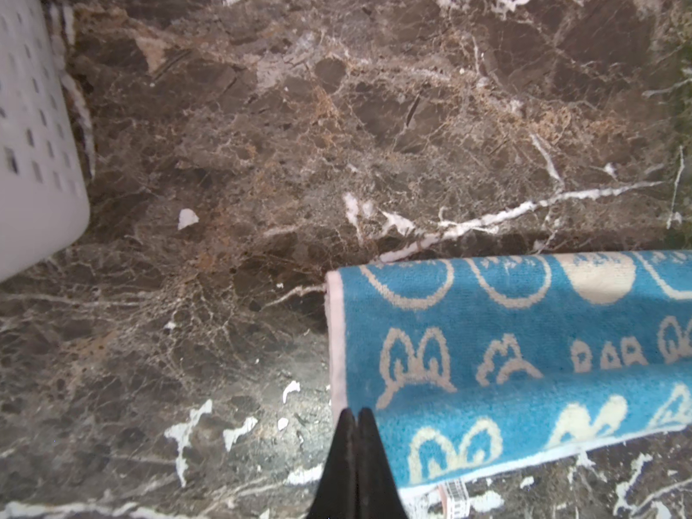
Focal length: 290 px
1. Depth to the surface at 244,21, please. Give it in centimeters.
~14.7cm
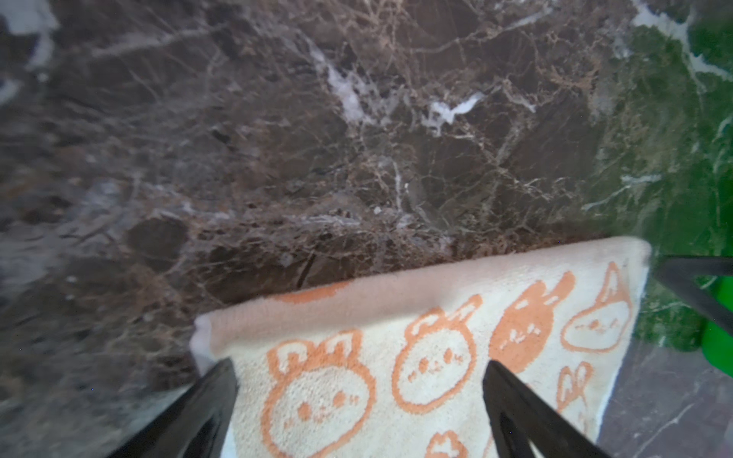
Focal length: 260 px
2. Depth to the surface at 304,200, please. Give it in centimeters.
~9.7cm
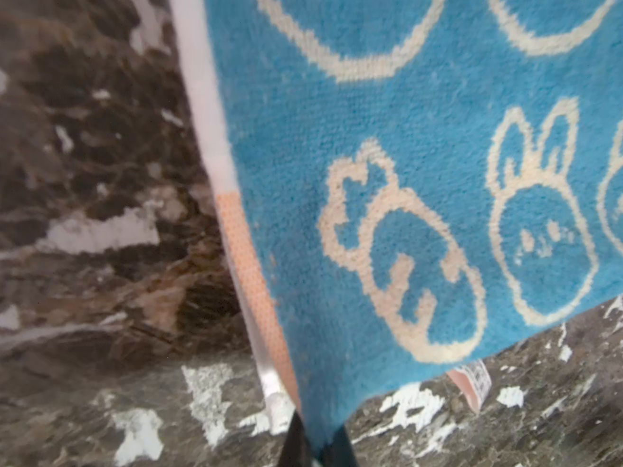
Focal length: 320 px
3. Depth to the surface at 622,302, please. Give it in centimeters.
~17.7cm
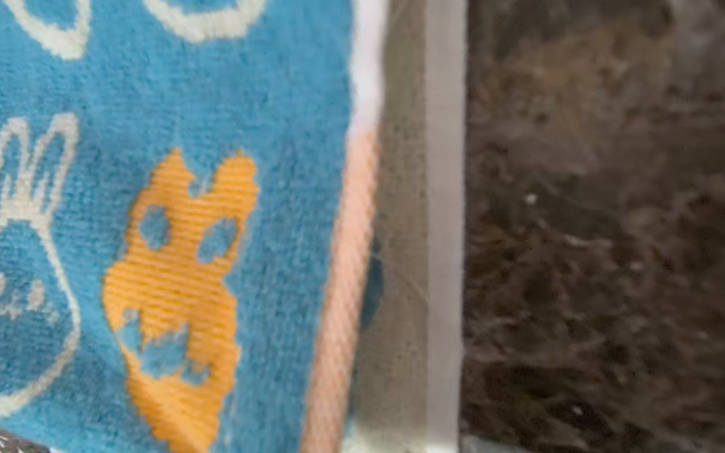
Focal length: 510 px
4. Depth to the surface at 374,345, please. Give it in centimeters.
~11.0cm
